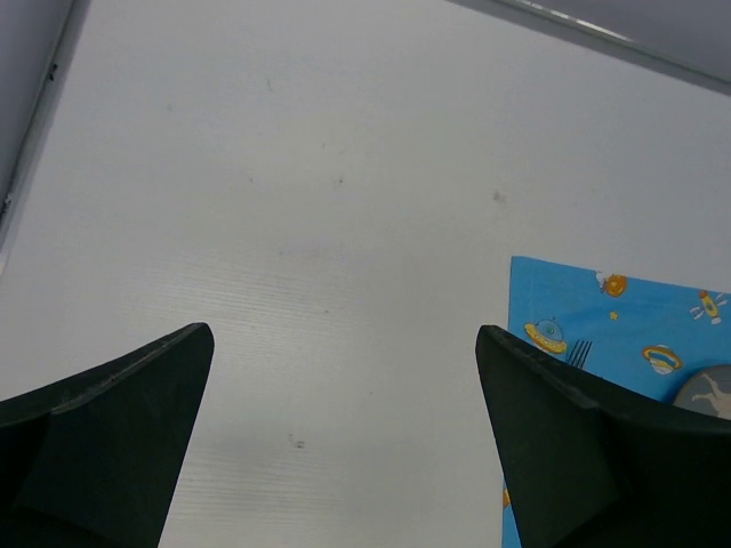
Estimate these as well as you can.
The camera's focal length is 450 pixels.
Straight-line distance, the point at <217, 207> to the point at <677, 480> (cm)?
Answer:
44.6 centimeters.
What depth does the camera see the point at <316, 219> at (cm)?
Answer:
47.1 centimeters.
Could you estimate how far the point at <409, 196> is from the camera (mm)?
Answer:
503 millimeters.
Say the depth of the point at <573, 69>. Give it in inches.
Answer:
23.8 inches.
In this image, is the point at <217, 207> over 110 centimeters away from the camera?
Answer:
No.
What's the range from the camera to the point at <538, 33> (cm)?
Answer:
60.1 centimeters.
